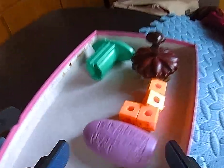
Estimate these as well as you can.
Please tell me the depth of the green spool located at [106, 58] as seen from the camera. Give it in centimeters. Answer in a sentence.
The distance from the camera to the green spool located at [106, 58] is 20.2 cm.
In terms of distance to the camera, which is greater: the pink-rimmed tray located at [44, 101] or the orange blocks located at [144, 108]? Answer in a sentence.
Measured from the camera, the farther of the pink-rimmed tray located at [44, 101] and the orange blocks located at [144, 108] is the pink-rimmed tray.
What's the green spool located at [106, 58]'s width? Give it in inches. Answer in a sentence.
To grasp the green spool located at [106, 58], the gripper must open about 2.7 in.
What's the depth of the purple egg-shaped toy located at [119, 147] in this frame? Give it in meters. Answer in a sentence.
The estimated depth of the purple egg-shaped toy located at [119, 147] from the camera is 0.124 m.
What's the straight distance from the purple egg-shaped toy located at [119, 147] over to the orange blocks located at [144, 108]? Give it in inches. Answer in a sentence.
The Euclidean distance from the purple egg-shaped toy located at [119, 147] to the orange blocks located at [144, 108] measures 2.0 in.
